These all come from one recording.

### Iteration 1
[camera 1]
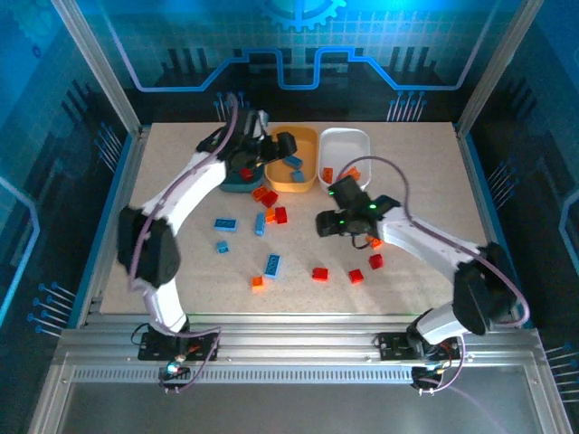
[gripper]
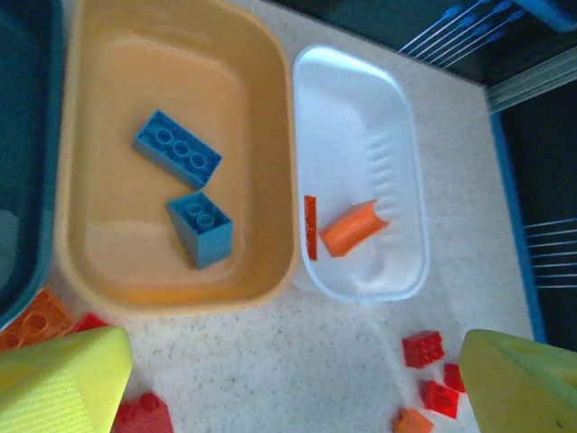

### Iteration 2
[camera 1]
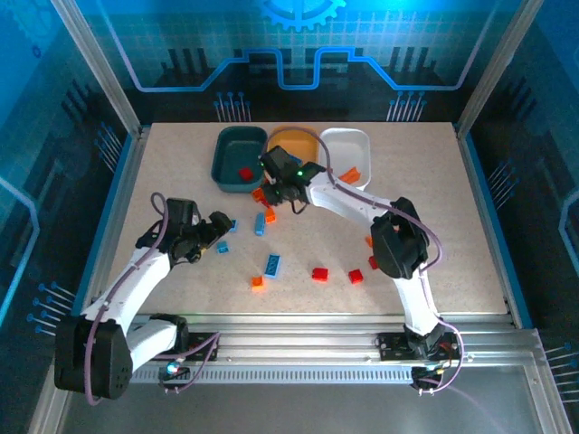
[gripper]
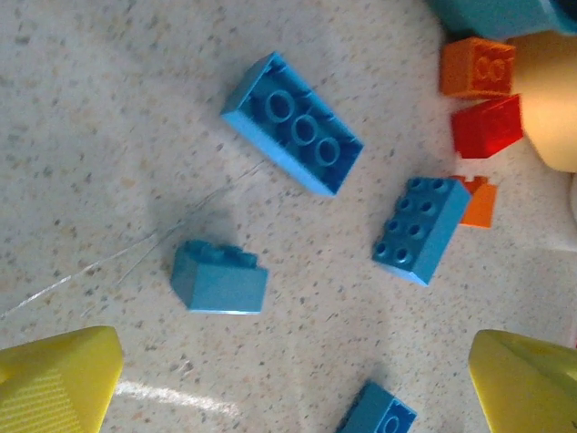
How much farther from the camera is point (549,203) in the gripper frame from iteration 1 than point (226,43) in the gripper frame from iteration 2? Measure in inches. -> 18.3 inches
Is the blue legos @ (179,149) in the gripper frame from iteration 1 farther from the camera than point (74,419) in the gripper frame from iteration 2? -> yep
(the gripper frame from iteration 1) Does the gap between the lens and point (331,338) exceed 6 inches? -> yep
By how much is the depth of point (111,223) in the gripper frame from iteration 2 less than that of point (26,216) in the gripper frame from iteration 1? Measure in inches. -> 3.5 inches
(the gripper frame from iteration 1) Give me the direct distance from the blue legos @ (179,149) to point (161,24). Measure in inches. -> 4.2 inches
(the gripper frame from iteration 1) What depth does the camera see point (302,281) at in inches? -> 12.1 inches
